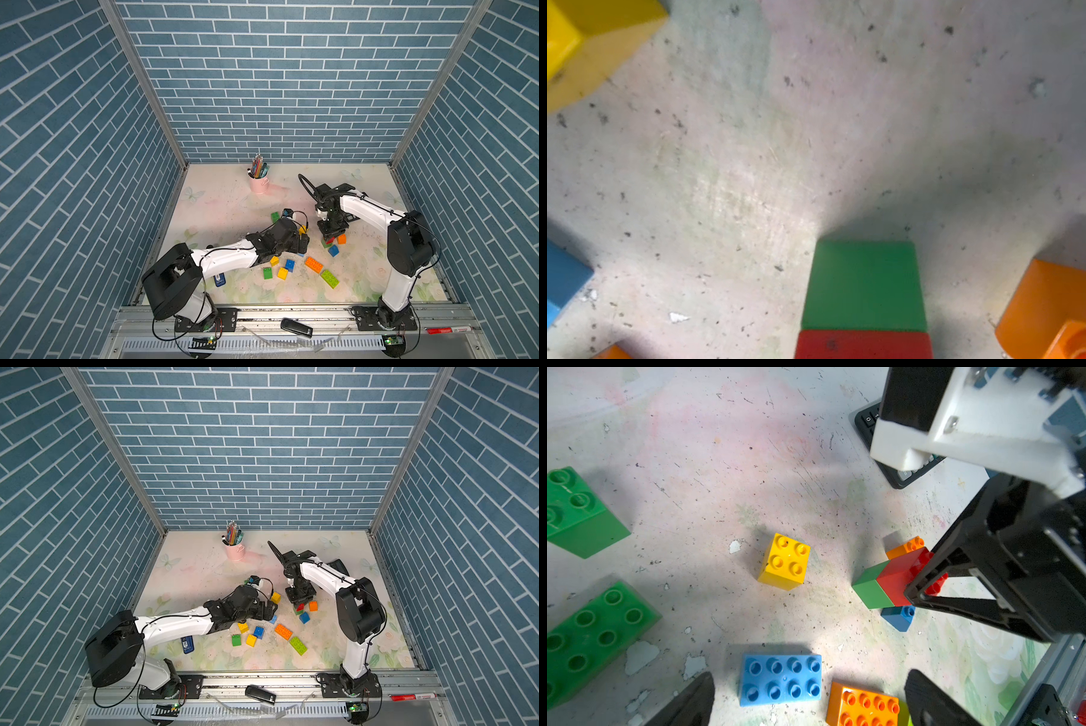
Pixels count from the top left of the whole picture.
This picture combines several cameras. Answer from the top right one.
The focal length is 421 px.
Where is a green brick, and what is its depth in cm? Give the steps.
Pixel: (865, 287)
Edges: (808, 284), (920, 286)
Size in the image = √((920 − 808)² + (286 − 284)²) = 112 px
Real size ≈ 3.1 cm
Distance = focal length × real size / size in the image = 421 × 3.1 / 112 = 11.7 cm
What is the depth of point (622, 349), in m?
0.16
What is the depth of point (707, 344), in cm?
16.1
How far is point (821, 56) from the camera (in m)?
0.11
